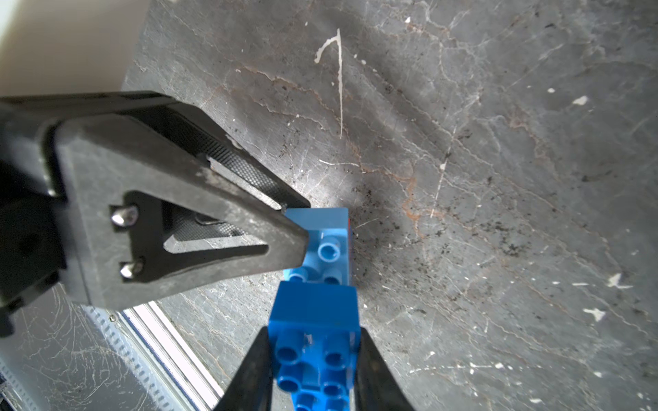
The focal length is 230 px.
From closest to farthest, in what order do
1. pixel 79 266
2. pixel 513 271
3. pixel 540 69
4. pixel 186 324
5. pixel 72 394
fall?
pixel 79 266 → pixel 540 69 → pixel 513 271 → pixel 186 324 → pixel 72 394

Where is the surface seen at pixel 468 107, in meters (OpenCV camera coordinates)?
(0.100, -0.061, 0.152)

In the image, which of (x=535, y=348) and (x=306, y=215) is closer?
(x=306, y=215)

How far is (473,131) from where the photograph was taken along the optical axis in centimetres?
15.4

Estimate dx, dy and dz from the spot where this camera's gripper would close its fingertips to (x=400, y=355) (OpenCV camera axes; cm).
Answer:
(7.4, 7.4, 11.2)

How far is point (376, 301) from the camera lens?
0.20 metres

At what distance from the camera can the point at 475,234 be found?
0.17 meters

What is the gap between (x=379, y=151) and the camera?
0.570ft

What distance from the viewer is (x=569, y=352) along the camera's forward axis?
16.7cm

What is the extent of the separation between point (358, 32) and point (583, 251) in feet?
0.67

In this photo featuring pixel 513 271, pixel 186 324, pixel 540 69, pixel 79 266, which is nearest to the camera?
pixel 79 266

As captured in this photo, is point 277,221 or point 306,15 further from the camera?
point 306,15

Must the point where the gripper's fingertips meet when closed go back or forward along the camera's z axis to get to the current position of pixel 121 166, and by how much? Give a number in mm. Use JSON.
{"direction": "back", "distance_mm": 28}

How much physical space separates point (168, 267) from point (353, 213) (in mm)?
133

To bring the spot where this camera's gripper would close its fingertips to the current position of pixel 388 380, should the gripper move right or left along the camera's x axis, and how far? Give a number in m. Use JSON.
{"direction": "right", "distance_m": 0.020}

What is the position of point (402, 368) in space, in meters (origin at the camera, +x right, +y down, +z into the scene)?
(0.078, 0.138, 0.209)

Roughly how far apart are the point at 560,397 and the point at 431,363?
0.09 m

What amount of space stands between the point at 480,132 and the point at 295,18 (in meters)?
0.15

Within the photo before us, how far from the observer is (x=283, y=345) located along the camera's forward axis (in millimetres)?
77

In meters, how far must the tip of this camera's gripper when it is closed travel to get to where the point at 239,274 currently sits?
0.04

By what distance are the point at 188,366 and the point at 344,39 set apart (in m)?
0.38

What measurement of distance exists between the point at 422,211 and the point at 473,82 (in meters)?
0.09

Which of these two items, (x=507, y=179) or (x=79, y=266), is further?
(x=507, y=179)

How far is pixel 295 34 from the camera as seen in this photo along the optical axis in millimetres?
172

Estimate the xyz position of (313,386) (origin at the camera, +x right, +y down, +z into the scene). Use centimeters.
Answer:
(-0.1, 6.2, 8.5)

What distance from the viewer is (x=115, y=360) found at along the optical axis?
0.34 metres

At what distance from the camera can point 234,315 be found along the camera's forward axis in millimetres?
254
